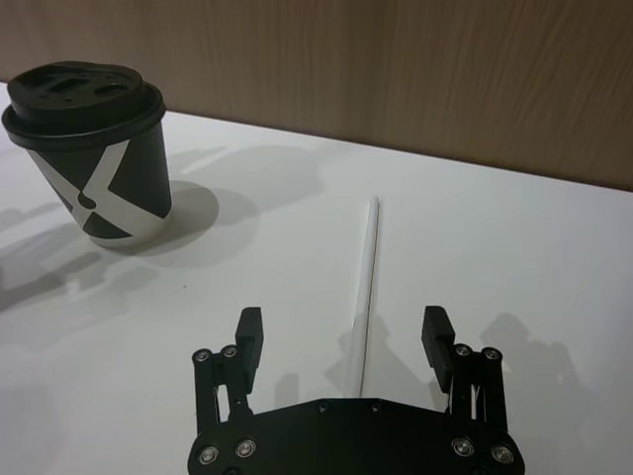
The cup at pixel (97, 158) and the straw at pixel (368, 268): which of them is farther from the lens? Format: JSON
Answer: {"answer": "straw"}
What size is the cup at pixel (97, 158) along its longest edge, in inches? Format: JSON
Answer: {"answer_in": 4.6}
